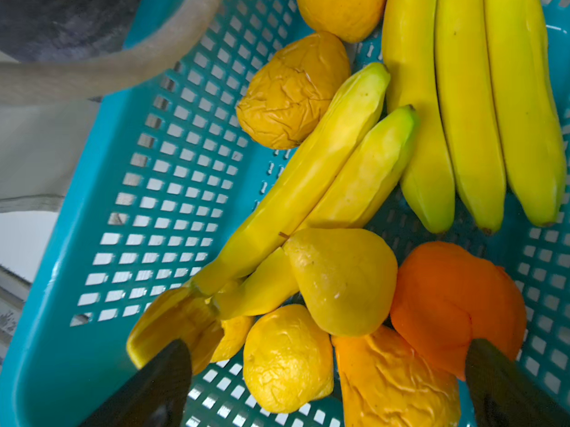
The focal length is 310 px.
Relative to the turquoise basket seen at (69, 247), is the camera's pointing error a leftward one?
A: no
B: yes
A
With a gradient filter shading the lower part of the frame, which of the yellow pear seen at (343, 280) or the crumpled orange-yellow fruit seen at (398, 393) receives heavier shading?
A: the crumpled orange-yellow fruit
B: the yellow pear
A
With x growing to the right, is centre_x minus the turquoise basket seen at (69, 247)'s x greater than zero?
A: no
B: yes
B
